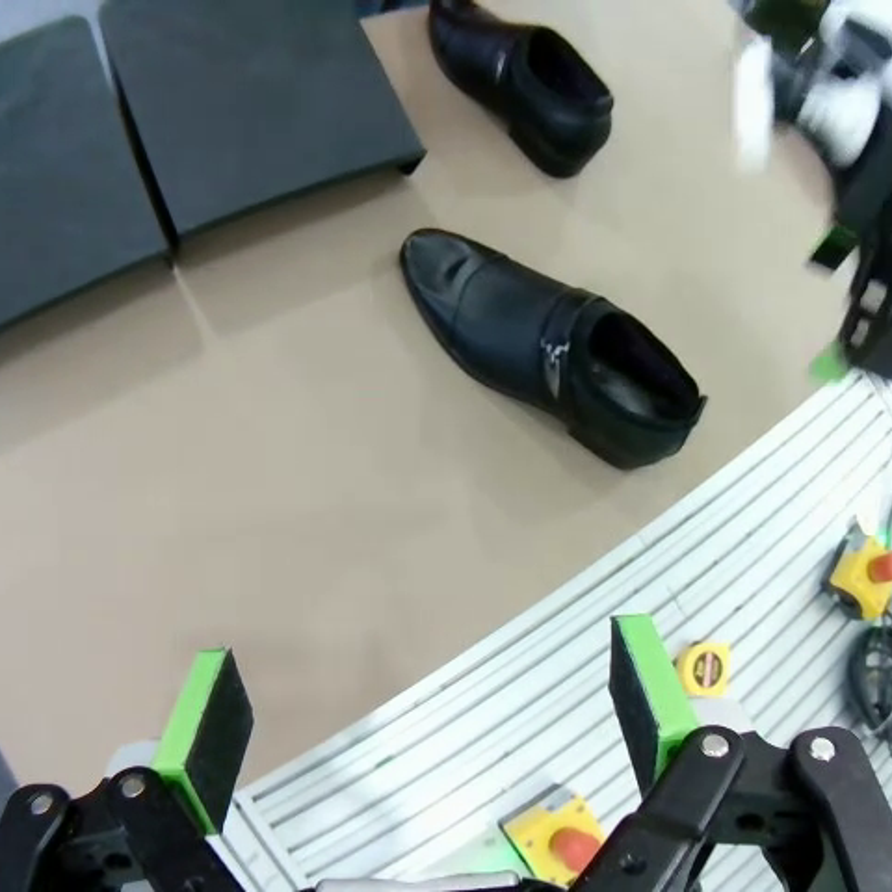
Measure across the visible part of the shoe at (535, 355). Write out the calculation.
True span ~ 9.6 cm
Opposite edges: (511, 395), (576, 291)
Span in the image = sqrt((576 - 511)**2 + (395 - 291)**2) = 123 px
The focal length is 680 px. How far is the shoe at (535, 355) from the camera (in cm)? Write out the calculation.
Distance from the camera = focal length * true span / span in the image = 680 * 9.6 / 123 = 53.1 cm
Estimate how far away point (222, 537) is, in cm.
47.6
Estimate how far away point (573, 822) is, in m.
0.55
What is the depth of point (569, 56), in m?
0.56
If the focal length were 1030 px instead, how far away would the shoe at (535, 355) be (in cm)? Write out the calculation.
Distance from the camera = focal length * true span / span in the image = 1030 * 9.6 / 123 = 80.4 cm
